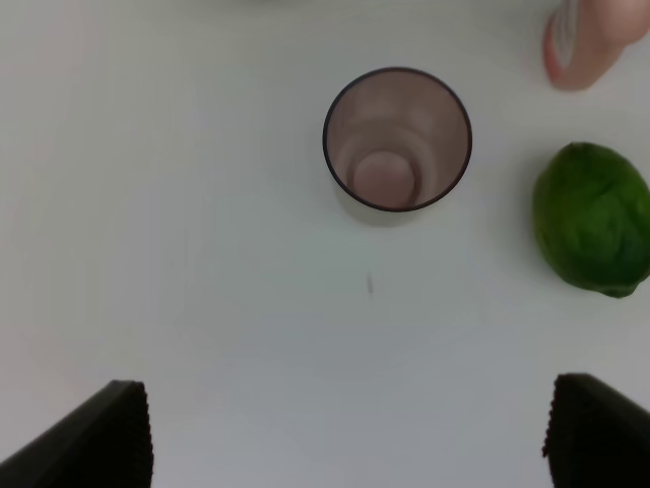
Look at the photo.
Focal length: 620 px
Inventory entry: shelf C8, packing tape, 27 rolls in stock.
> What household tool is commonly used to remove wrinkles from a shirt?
An iron
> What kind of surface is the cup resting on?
The cup is resting on a plain, pale, flat surface.
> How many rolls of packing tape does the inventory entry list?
27 rolls
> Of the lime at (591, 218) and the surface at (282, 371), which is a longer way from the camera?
the surface at (282, 371)
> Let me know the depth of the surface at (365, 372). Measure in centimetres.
36.6 cm
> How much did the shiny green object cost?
The photo can't tell us what the green object cost.
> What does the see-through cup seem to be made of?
It seems to be made of tinted clear plastic or glass.
